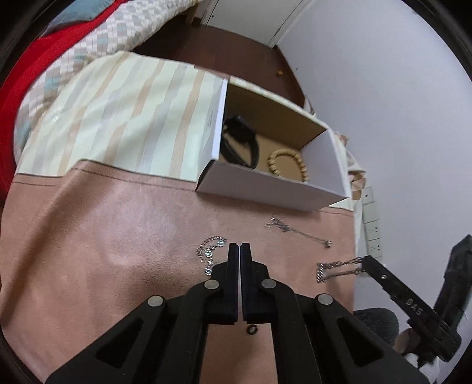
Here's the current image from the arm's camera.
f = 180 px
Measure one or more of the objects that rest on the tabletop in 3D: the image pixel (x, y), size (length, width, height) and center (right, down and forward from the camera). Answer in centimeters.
- white cardboard box: [272, 116], [18.9, 12.9, 7.0], [4.9, -5.2, 22.2] cm

